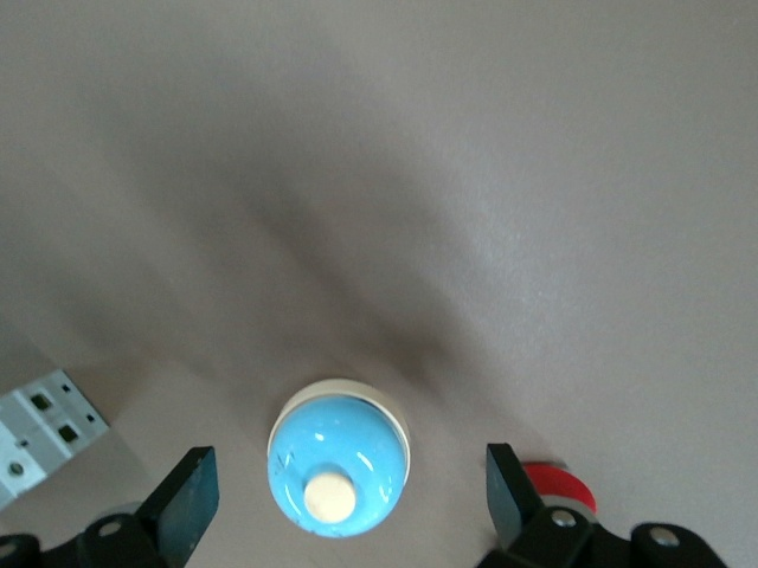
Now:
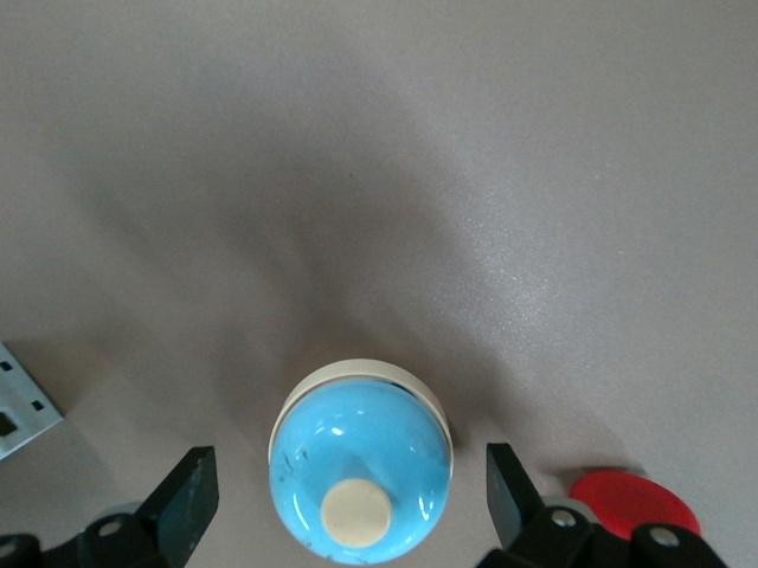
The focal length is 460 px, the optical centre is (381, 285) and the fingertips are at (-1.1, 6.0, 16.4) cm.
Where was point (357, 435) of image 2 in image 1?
[332, 439]
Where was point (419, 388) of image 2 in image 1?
[383, 401]
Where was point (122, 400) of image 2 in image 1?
[154, 412]
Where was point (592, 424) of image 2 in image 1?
[525, 426]
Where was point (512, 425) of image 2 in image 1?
[463, 426]
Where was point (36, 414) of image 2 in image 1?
[89, 425]
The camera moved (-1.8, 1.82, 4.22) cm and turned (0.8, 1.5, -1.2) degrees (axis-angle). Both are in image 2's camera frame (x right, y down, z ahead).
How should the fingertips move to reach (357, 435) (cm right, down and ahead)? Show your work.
Match in image 1: (332, 439)
Lens distortion: small
Corrected for the turn = (332, 439) rotated by (-0.8, -1.5, 1.2) degrees = (316, 445)
Parallax in x = 316 − 357 = -41 px
Pixels from centre = 316 − 381 = -65 px
Depth = (focal length × move right − pixels from centre × move ahead) ÷ parallax = (460 × (-1.8) − (-65) × 4.22) ÷ (-41) = (-828 − (-274.3)) ÷ (-41) = -553.7 ÷ (-41) = 13.5 cm
Right of the camera = (x − centre x) × depth ÷ focal length = (357 − 381) × 13.5 ÷ 460 = -0.7 cm
Down from the camera = (y − centre y) × depth ÷ focal length = (435 − 285) × 13.5 ÷ 460 = 4.4 cm
Offset = (right, down, depth) − fingertips = (-0.7, 4.4, 13.5) − (-1.1, 6.0, 16.4) = (0.4, -1.6, -2.9) cm
Would closing now pinch that exact spot? no
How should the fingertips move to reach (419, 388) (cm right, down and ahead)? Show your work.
Match in image 1: (383, 401)
Lens distortion: small
Corrected for the turn = (383, 401) rotated by (-0.8, -1.5, 1.2) degrees = (368, 408)
Parallax in x = 368 − 419 = -51 px
Pixels from centre = 368 − 381 = -13 px
Depth = (focal length × move right − pixels from centre × move ahead) ÷ parallax = (460 × (-1.8) − (-13) × 4.22) ÷ (-51) = (-828 − (-54.86)) ÷ (-51) = -773.14 ÷ (-51) = 15.2 cm
Right of the camera = (x − centre x) × depth ÷ focal length = (419 − 381) × 15.2 ÷ 460 = 1.3 cm
Down from the camera = (y − centre y) × depth ÷ focal length = (388 − 285) × 15.2 ÷ 460 = 3.4 cm
Offset = (right, down, depth) − fingertips = (1.3, 3.4, 15.2) − (-1.1, 6.0, 16.4) = (2.4, -2.6, -1.2) cm
Would closing now pinch that exact spot? no
